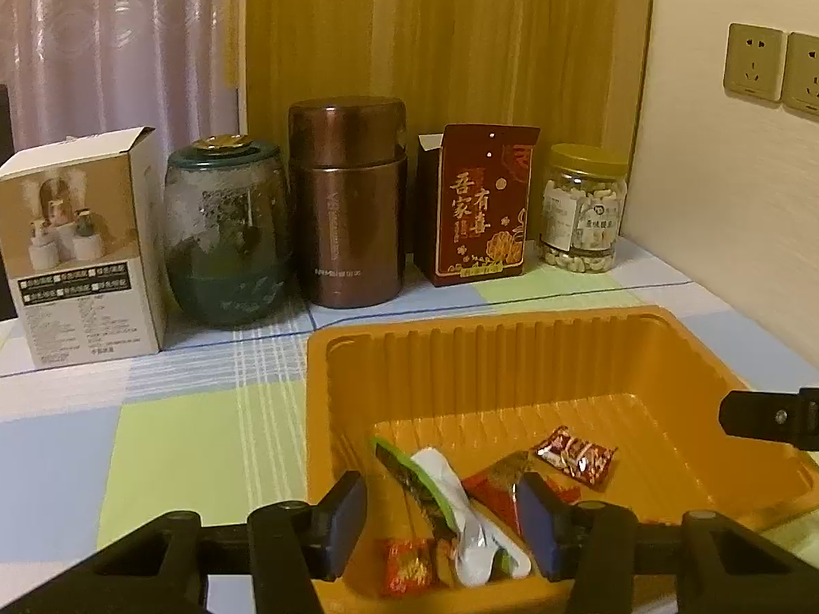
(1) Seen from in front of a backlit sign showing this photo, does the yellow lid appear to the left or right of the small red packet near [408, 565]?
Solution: Right.
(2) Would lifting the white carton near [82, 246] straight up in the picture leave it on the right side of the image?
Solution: No.
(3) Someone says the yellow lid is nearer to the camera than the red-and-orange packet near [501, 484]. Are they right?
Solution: No.
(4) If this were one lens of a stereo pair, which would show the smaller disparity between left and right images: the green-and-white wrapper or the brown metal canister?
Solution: The brown metal canister.
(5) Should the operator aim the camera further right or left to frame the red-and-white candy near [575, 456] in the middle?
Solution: Right.
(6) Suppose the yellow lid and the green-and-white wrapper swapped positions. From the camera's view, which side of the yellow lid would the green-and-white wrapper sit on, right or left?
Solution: Right.
